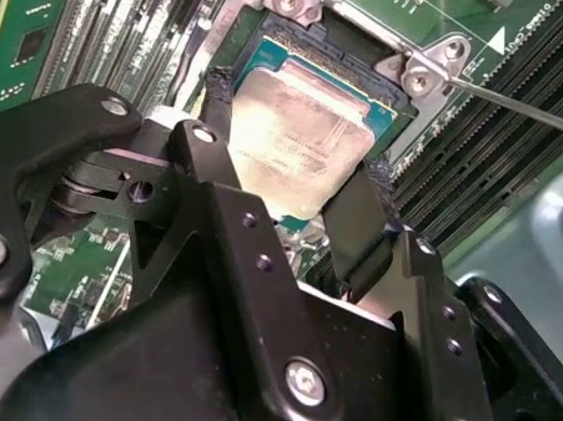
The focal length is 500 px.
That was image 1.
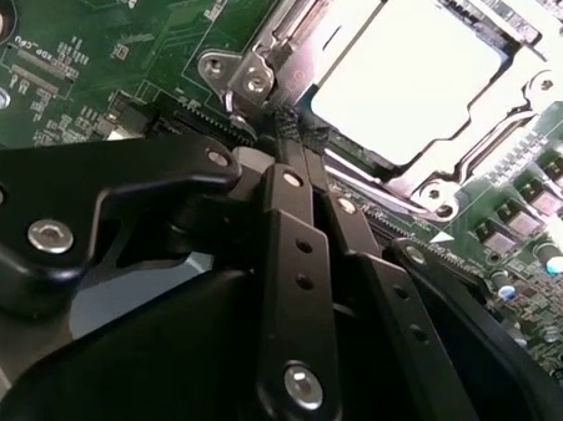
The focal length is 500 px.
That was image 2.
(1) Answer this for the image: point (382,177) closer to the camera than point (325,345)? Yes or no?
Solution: No.
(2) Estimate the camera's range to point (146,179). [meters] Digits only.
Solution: 0.091
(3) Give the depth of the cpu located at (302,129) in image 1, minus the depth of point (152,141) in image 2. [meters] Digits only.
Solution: 0.039
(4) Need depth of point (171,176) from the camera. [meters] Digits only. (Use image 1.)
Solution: 0.103
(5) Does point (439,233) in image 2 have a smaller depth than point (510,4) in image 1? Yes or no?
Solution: No.
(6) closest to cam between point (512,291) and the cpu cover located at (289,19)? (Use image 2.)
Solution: cpu cover located at (289,19)
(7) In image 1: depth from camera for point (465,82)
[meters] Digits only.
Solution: 0.142
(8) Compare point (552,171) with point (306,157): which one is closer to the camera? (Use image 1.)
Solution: point (306,157)
